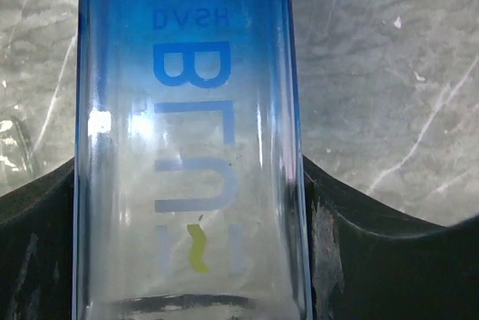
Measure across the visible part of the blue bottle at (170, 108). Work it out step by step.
True span ≈ 5.8 cm
Opposite edges: (78, 108), (297, 108)
Span in the image = 297 - 78 = 219 px
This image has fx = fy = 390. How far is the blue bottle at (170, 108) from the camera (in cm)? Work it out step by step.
Depth = focal length · true span / span in the image = 390 · 5.8 / 219 = 10.3 cm
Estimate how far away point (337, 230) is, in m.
0.08
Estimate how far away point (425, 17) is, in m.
0.23
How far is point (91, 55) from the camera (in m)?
0.10
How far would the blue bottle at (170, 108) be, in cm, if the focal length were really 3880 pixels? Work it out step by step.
Depth = focal length · true span / span in the image = 3880 · 5.8 / 219 = 102.8 cm
